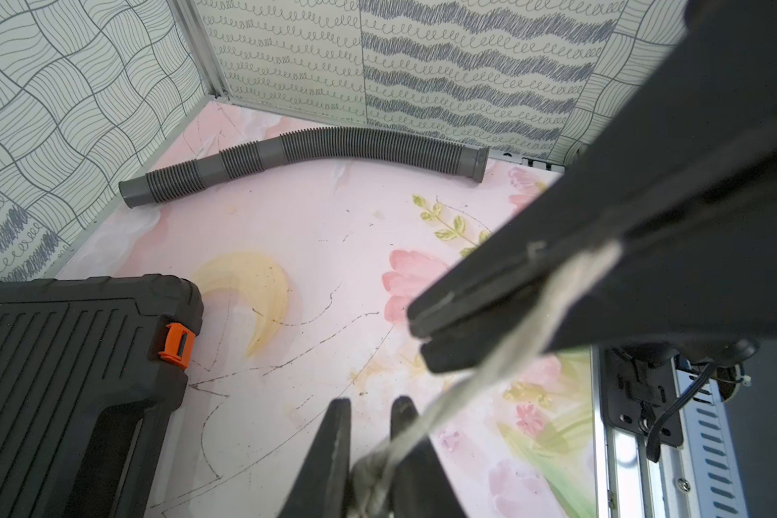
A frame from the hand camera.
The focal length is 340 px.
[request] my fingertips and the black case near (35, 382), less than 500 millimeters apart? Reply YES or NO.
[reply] YES
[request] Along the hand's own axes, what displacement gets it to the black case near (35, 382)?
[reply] 326 millimeters to the left, 190 millimeters down and 168 millimeters forward
